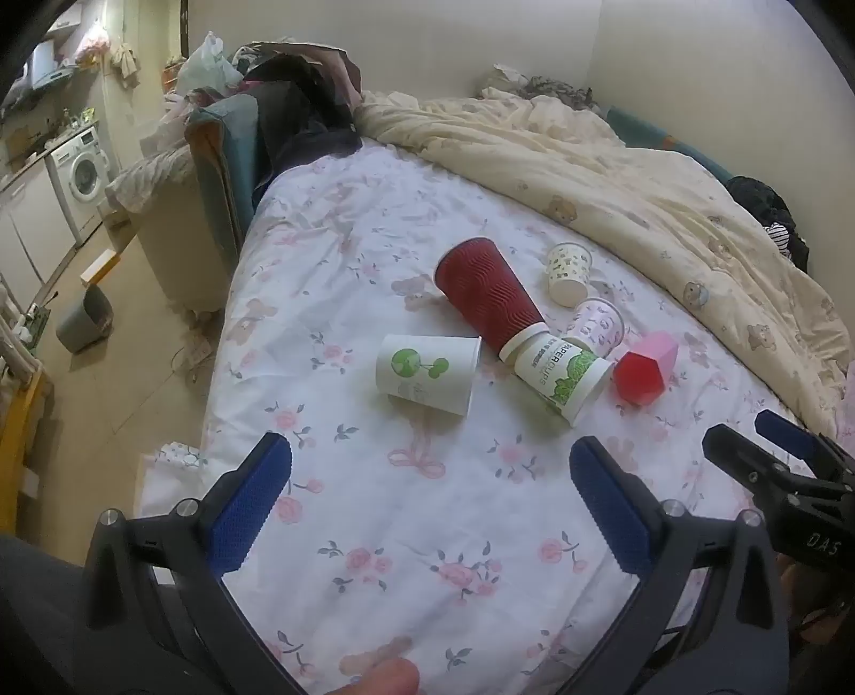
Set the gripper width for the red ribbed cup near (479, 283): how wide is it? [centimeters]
7.2 centimeters.
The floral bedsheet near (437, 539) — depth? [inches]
8.6 inches.
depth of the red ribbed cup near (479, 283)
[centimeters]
33.3 centimeters.
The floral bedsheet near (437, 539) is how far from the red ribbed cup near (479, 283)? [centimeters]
24.3 centimeters.
